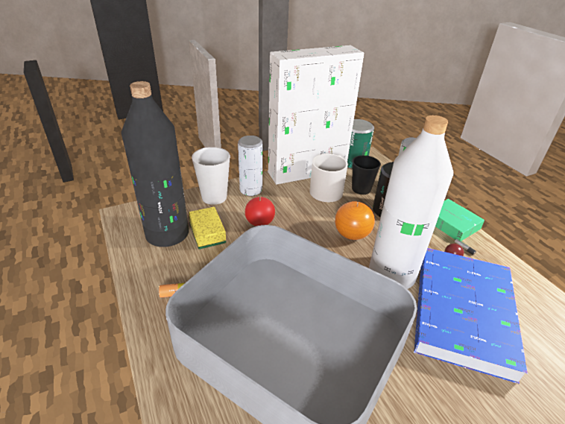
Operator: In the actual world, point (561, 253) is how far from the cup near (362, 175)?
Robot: About 1.905 m
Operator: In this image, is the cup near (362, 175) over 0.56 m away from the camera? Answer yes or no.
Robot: Yes
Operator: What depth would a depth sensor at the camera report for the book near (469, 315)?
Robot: About 0.650 m
